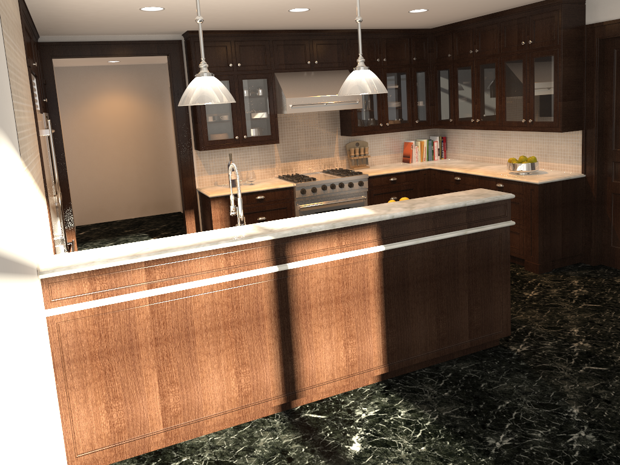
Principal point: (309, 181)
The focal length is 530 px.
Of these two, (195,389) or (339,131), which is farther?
(339,131)

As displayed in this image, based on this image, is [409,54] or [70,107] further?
[70,107]

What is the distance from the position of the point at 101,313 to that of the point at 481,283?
236 cm

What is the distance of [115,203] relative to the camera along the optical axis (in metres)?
9.08

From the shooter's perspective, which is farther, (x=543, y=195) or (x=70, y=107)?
(x=70, y=107)

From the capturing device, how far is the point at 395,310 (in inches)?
130

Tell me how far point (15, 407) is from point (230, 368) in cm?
159

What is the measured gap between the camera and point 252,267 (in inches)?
113

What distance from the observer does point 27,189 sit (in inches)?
94.9

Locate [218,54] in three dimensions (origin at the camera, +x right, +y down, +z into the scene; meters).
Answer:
(-0.97, -1.35, 5.69)

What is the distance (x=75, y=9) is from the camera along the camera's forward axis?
4.05m

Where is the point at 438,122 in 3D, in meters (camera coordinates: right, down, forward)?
(1.63, -0.76, 6.81)

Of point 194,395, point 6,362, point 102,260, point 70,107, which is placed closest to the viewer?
point 6,362

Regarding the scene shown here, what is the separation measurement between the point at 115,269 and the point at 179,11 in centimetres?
258

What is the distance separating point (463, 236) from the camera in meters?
3.44

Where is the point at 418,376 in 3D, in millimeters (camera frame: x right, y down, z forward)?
(694, 1248, 3434)

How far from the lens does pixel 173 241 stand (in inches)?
113

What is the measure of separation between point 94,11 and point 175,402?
9.85 ft

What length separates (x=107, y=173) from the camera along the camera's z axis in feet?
29.4

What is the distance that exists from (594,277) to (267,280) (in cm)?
356

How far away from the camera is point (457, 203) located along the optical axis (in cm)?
338

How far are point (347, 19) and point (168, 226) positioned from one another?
4583mm

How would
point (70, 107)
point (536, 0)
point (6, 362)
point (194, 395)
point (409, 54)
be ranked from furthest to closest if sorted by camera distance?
1. point (70, 107)
2. point (409, 54)
3. point (536, 0)
4. point (194, 395)
5. point (6, 362)
